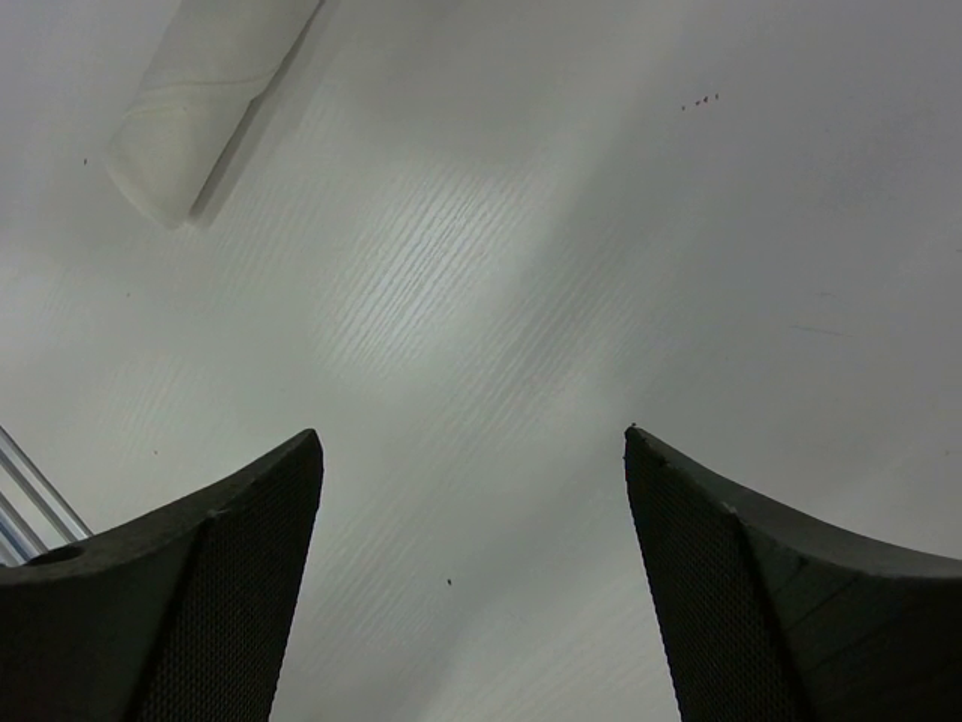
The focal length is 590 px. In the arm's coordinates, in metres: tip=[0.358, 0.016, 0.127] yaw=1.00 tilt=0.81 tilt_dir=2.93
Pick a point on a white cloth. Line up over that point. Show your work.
White cloth: pixel (221, 51)
Spot straight below the gripper: (564, 378)
Offset right in the picture ≈ -0.161 m
Offset up in the picture ≈ 0.151 m
Picture right, in the arm's axes = (cos(yaw), sin(yaw)) = (cos(1.00), sin(1.00)) = (0.540, 0.841)
Picture up, in the arm's axes = (-sin(yaw), cos(yaw)) = (-0.841, 0.540)
Move = offset right × picture right + offset up × picture up = -0.161 × (0.540, 0.841) + 0.151 × (-0.841, 0.540) = (-0.214, -0.054) m
New position = tip + move = (0.358, 0.016) + (-0.214, -0.054) = (0.144, -0.038) m
Length of the move = √((-0.214)² + (-0.054)²) = 0.221 m
Lined up already (within 0.02 m)? 0.221 ≥ 0.02, so no
